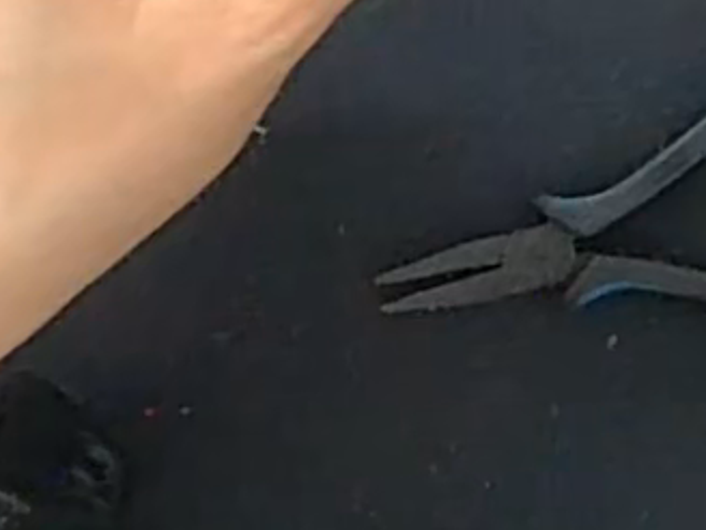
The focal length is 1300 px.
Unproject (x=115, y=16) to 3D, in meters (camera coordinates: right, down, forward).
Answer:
(-0.030, -0.031, 0.166)

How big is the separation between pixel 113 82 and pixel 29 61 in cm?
1.1

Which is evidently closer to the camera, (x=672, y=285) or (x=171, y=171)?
(x=171, y=171)

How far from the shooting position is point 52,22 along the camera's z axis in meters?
0.162

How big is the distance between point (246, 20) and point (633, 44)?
12.8 centimetres

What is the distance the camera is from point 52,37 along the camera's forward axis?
6.42 inches

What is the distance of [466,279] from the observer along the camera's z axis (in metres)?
0.275

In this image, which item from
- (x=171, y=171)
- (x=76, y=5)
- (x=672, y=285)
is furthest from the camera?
(x=672, y=285)

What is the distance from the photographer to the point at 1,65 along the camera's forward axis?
163 mm

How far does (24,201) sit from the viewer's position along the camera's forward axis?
173mm

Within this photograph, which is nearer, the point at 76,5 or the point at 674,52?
the point at 76,5

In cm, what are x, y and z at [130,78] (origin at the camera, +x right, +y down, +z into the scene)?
(-2.9, -2.4, 17.0)

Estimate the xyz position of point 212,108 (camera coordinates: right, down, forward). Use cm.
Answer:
(-1.9, -2.1, 17.7)

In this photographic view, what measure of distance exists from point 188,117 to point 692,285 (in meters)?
0.127

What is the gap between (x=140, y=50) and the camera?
16.9cm

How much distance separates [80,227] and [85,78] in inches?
0.97

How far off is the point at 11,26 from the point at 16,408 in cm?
11.7

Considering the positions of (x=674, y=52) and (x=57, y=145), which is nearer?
(x=57, y=145)

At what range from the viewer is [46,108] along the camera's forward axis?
6.61 inches

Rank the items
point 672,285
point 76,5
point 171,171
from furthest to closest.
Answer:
point 672,285, point 171,171, point 76,5

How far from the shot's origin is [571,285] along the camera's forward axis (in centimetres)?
26.7

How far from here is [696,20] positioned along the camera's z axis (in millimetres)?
271

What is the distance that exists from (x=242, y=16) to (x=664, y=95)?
133mm
